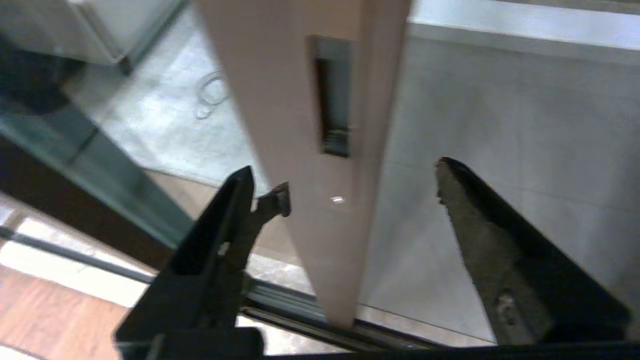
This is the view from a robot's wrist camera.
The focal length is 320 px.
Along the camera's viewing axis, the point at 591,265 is 118.2 centimeters out.
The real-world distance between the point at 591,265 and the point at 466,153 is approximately 61.2 centimeters.
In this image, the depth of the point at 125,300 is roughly 110.1 centimeters.
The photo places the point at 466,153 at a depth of 139.9 centimeters.
